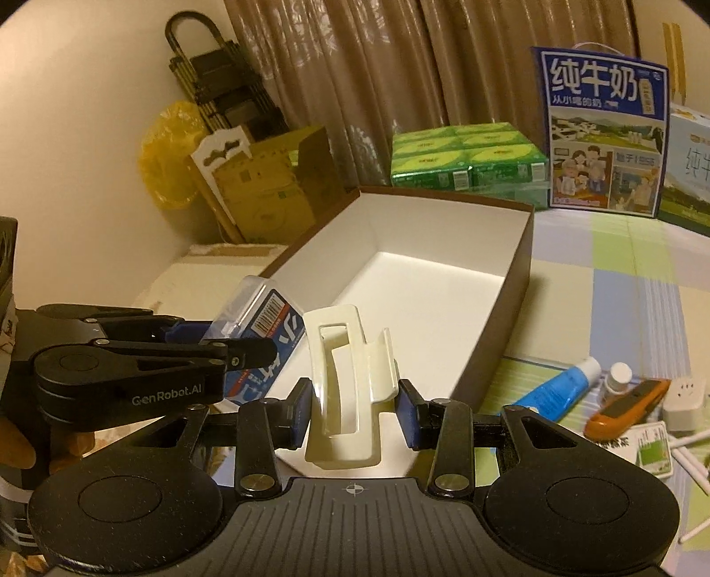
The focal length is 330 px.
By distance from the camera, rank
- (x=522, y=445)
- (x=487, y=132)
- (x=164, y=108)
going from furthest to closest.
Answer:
(x=164, y=108) → (x=487, y=132) → (x=522, y=445)

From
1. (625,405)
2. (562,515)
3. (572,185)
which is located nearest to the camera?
(562,515)

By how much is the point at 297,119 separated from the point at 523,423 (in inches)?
76.79

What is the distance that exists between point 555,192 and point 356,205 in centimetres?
34.3

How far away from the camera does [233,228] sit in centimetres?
131.8

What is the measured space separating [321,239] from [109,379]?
34.8 centimetres

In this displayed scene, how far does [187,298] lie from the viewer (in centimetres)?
114.5

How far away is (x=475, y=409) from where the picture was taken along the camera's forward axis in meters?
0.280

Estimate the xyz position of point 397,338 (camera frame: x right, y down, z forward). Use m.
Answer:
(0.049, 0.039, 0.394)

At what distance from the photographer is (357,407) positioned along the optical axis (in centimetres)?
13.2

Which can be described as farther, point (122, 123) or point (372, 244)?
point (122, 123)

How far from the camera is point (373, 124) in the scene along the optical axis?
1.507m

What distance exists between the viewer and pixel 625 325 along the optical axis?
303 mm

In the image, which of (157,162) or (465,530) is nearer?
(465,530)

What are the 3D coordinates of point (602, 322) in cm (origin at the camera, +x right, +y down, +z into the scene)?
(29.4, 2.0, 31.7)

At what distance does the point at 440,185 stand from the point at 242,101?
1.545 m

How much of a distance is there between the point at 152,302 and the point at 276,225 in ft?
2.072

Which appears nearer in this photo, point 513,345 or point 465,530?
point 465,530

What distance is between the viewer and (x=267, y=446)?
2.75 inches

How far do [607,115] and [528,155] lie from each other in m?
0.161

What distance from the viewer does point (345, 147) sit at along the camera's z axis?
5.415ft

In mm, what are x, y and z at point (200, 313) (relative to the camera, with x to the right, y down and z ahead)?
(-533, 25, 1047)

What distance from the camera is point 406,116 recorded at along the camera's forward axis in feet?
4.577
